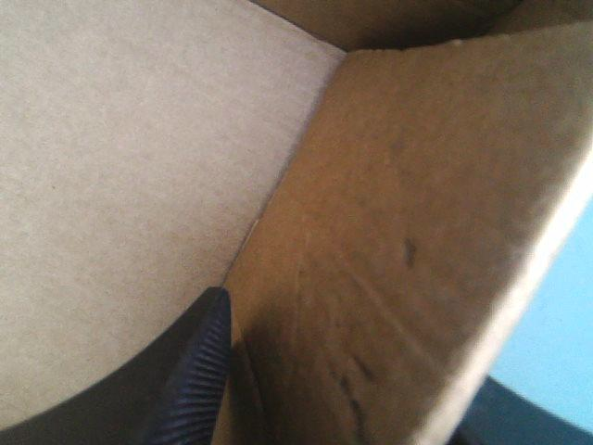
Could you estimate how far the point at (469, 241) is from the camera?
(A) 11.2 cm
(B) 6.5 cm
B

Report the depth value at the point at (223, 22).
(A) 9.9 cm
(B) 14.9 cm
B

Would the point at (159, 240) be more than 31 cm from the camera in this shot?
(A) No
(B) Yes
A

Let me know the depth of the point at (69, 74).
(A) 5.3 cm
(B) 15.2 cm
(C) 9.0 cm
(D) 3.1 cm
B

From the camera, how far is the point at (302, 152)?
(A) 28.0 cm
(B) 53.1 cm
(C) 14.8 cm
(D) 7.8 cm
C

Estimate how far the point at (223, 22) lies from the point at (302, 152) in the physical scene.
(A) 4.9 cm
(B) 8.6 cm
A

